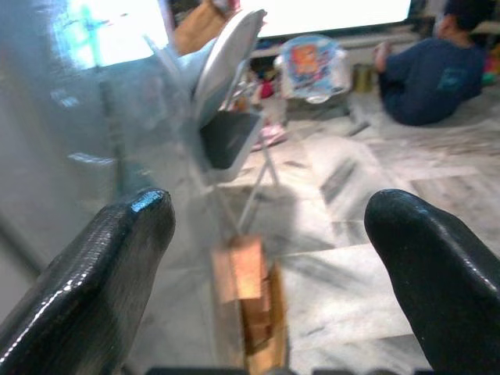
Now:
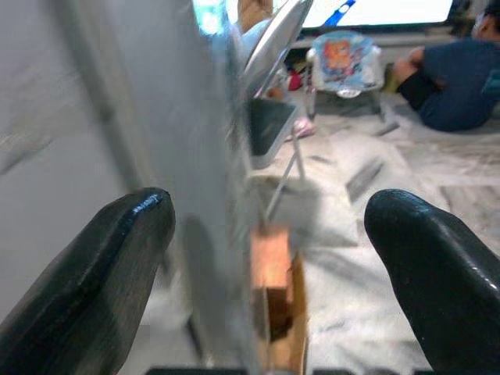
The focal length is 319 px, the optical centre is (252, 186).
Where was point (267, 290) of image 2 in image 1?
[240, 302]
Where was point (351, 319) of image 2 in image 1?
[330, 321]
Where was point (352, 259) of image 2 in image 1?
[330, 261]
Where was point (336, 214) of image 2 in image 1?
[312, 218]
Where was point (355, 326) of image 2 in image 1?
[334, 328]
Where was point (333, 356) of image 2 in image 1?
[314, 361]
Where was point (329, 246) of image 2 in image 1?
[306, 250]
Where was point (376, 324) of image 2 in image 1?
[356, 325]
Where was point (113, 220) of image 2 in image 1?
on the gripper
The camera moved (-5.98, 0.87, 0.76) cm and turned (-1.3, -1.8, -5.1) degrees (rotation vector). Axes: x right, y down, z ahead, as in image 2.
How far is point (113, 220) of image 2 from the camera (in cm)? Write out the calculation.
Match in image 1: it moves with the camera, so can't triangulate
Estimated depth ≈ 7.1 cm
